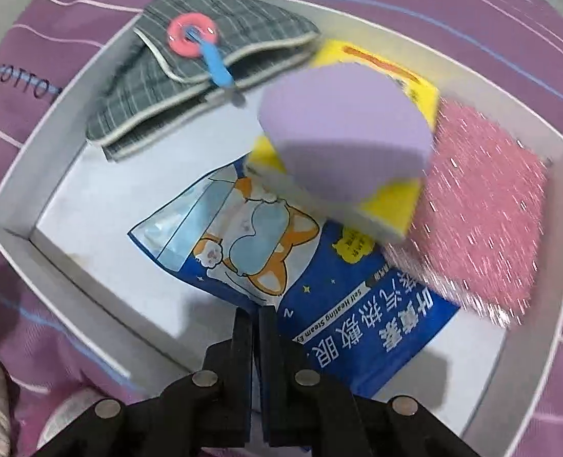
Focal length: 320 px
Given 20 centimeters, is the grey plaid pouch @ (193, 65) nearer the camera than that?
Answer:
Yes.
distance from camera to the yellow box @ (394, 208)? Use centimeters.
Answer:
About 10.0 centimeters from the camera.
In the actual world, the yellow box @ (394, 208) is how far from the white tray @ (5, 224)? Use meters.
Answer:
~0.170 meters
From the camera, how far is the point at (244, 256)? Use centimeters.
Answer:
Roughly 11.4 centimeters.
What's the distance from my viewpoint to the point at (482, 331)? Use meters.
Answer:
About 0.110 meters from the camera.
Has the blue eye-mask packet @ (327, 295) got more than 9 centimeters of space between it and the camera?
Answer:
Yes.
